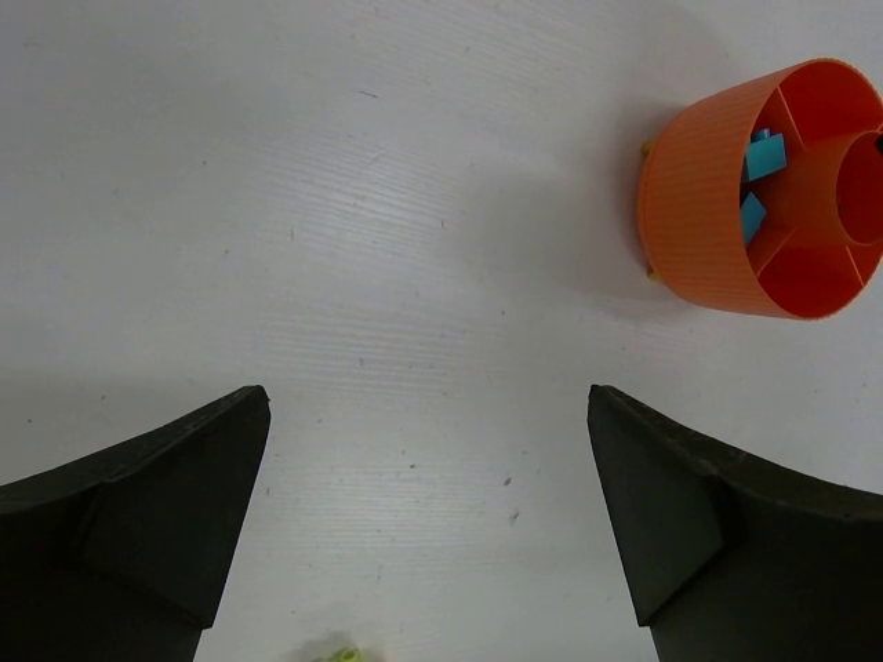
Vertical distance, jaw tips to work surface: 164 millimetres.
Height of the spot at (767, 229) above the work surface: 85 millimetres.
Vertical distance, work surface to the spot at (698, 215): 72 millimetres.
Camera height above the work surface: 300 millimetres.
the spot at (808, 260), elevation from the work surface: 72 millimetres.
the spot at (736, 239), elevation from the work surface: 93 millimetres.
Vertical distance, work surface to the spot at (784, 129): 91 millimetres.
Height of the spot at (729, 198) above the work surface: 92 millimetres.
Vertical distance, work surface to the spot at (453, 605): 0 millimetres.
